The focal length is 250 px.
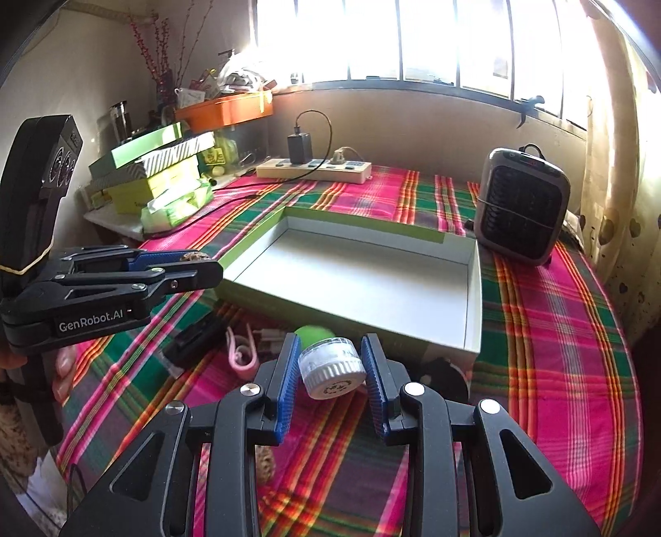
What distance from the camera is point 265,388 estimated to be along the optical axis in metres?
0.079

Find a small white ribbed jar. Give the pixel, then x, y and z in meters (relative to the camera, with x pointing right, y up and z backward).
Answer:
[333,368], at (0.002, -0.036, -0.098)

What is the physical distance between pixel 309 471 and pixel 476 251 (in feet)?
0.798

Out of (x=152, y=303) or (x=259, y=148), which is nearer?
(x=152, y=303)

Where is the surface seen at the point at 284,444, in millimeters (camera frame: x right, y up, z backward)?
(-30, -111, -141)

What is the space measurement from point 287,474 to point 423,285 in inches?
8.16

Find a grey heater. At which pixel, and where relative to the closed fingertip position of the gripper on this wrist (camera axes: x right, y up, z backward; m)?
[523,207], offset (0.224, 0.118, -0.094)

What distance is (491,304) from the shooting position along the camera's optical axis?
219mm

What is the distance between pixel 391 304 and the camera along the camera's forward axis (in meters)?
0.230

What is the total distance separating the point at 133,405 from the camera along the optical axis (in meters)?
0.153

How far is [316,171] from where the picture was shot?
48.9 cm

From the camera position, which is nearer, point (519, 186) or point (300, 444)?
point (300, 444)

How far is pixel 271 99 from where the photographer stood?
1.881ft

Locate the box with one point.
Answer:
[351, 277]

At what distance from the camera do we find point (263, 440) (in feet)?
0.208

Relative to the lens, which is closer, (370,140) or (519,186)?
(519,186)

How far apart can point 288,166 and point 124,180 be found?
1.227 feet

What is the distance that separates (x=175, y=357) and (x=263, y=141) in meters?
0.681

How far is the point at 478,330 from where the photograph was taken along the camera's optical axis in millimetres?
159

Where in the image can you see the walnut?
(194, 257)

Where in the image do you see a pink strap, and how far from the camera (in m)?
(242, 351), 0.186 m

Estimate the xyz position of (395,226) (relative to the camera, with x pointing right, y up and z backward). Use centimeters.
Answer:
(7.5, 5.7, -27.4)
